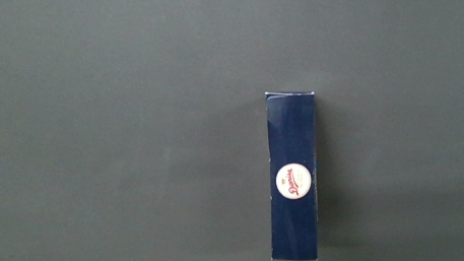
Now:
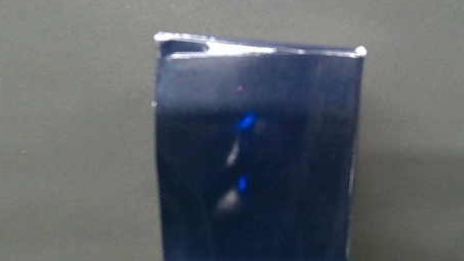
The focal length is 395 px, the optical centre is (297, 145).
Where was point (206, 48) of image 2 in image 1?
[277, 95]
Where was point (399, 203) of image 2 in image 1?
[348, 150]
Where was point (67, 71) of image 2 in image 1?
[201, 102]
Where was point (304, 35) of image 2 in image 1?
[300, 79]
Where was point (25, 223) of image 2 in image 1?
[184, 170]
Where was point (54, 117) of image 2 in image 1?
[196, 122]
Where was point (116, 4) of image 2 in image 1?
[221, 73]
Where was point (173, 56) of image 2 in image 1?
[266, 96]
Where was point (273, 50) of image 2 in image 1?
[290, 93]
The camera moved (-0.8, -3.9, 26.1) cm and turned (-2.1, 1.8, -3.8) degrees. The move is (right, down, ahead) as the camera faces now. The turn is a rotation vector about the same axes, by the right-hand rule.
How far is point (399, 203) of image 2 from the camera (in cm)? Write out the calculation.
In image 1: (348, 150)
Lens distortion: small
Without the rotation = (348, 150) rotated by (2.1, -1.8, 3.8) degrees = (335, 138)
Disparity in y = 138 - 203 = -65 px
Pixels from centre = 138 - 145 = -7 px
Depth = (focal length · move down - pixels from centre · move ahead) / disparity = (395 · (-3.9) - (-7) · 26.1) / (-65) = (-1540.5 - (-182.7)) / (-65) = -1357.8 / (-65) = 20.9 cm
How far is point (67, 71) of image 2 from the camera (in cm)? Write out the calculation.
In image 1: (201, 102)
Lens distortion: small
Without the rotation = (201, 102) rotated by (2.1, -1.8, 3.8) degrees = (191, 80)
Disparity in x = 191 - 67 = 124 px
Pixels from centre = 191 - 297 = -106 px
Depth = (focal length · move right - pixels from centre · move ahead) / disparity = (395 · (-0.8) - (-106) · 26.1) / 124 = (-316 - (-2766.6)) / 124 = 2450.6 / 124 = 19.8 cm
